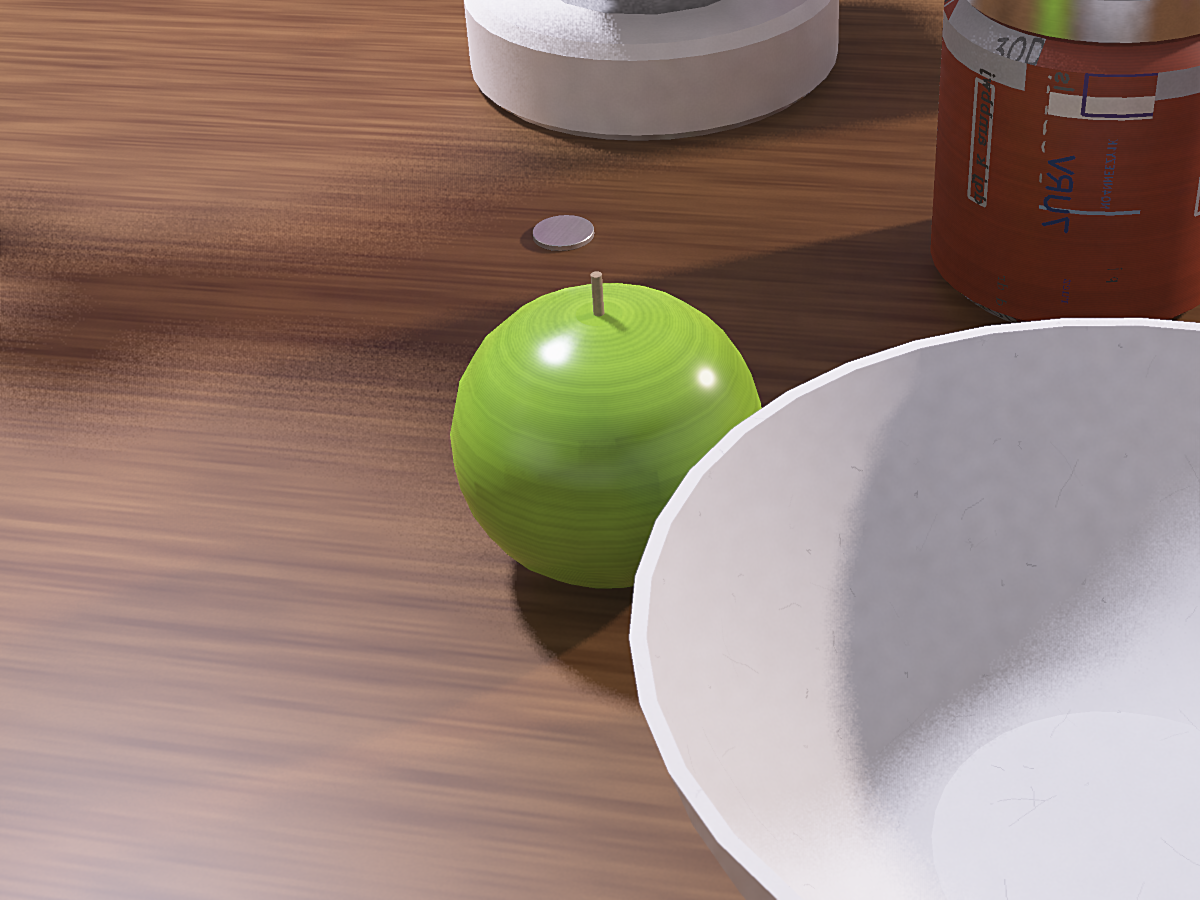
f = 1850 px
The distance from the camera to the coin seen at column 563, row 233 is 0.577 m.
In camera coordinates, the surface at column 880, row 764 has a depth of 0.382 m.
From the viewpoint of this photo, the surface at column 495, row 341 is 0.422 m away.
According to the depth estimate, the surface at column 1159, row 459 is 0.407 m from the camera.
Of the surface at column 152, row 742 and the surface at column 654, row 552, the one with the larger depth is the surface at column 152, row 742.
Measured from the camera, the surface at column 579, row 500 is 0.403 m away.
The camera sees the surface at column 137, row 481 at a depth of 0.488 m.
